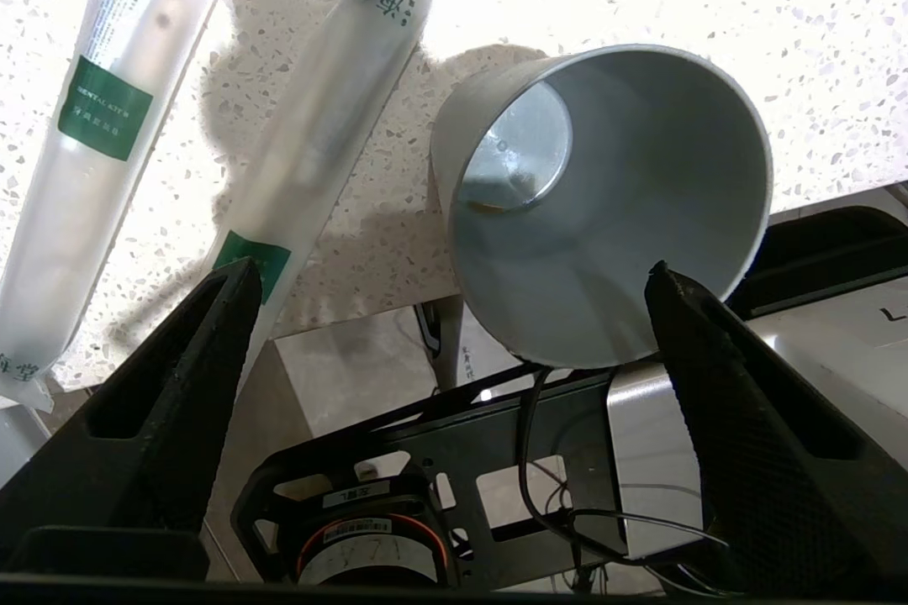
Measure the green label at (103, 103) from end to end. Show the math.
Physical span ≈ 2.8 cm
Opposite edges: (84, 144), (117, 77)
Apparent span = √((117 - 84)² + (144 - 77)²) = 75 px
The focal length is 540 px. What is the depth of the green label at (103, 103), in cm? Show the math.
Distance = focal length · physical span / apparent span = 540 · 2.8 / 75 = 20.2 cm
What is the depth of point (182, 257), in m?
0.237
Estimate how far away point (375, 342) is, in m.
1.381
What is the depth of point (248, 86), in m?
0.211
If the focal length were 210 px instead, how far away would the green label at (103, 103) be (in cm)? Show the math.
Distance = focal length · physical span / apparent span = 210 · 2.8 / 75 = 7.8 cm
